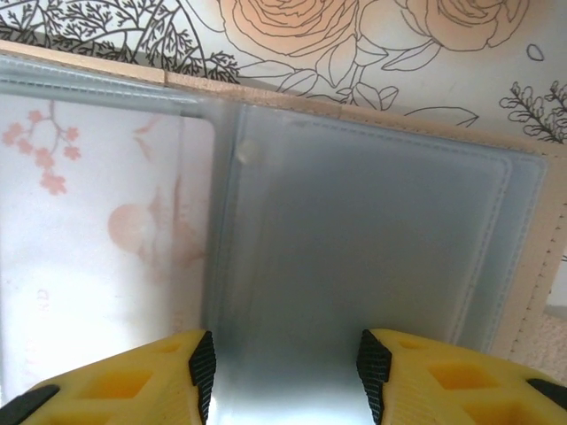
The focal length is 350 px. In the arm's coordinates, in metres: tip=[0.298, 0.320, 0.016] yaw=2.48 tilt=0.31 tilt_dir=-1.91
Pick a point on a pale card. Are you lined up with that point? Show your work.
Pale card: at (98, 240)
Where the gripper would land: (290, 344)
Gap right in the picture: about -0.048 m
Gap up in the picture: about 0.030 m
Picture right, in the arm's axes = (cos(yaw), sin(yaw)) = (cos(2.48), sin(2.48)) = (-0.789, 0.614)
Picture up, in the arm's axes = (-sin(yaw), cos(yaw)) = (-0.614, -0.789)
Move = gap right * picture right + gap up * picture up = -0.048 * (-0.789, 0.614) + 0.030 * (-0.614, -0.789) = (0.019, -0.053) m
Target = tip + move = (0.298, 0.320) + (0.019, -0.053) = (0.317, 0.267) m
Distance to move = sqrt(0.019^2 + (-0.053)^2) = 0.056 m
Lined up (within 0.02 m)? 0.056 >= 0.02, so no
